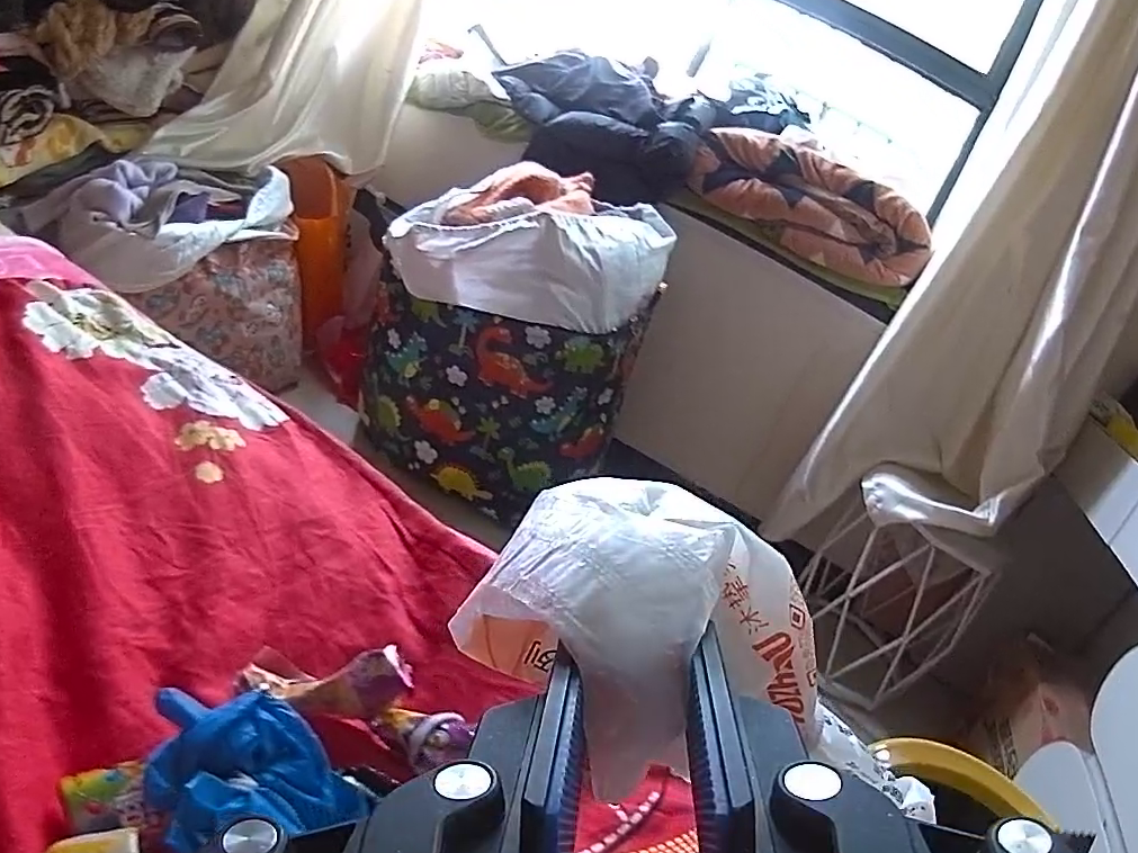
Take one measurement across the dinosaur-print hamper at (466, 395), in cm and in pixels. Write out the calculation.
Physical span ≈ 50.6 cm
Endpoints: (362, 385), (618, 411)
Span in pixels = √((618 − 362)² + (411 − 385)²) = 257 px
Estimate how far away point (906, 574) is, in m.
1.29
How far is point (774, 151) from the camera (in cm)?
134.5
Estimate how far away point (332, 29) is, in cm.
124.2
